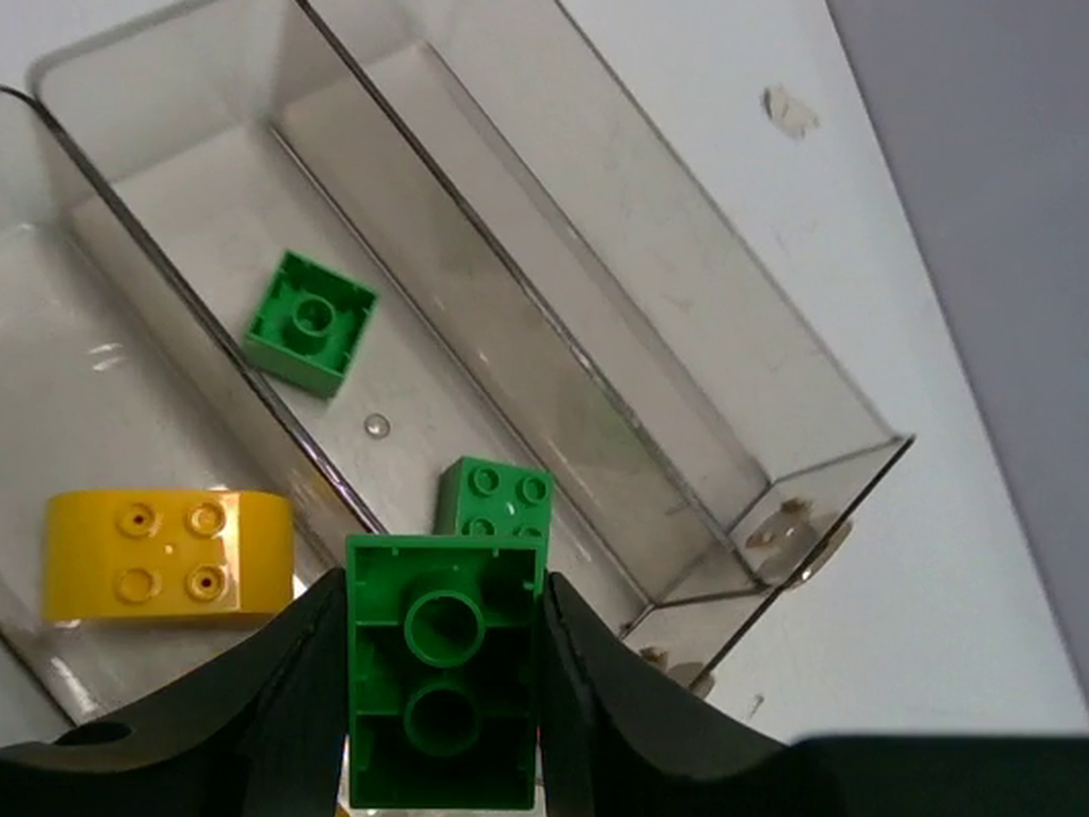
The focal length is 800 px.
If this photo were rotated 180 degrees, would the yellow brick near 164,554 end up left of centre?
no
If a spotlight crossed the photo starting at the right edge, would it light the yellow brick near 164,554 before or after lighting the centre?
after
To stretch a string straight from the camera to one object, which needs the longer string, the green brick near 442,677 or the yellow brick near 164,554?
the yellow brick
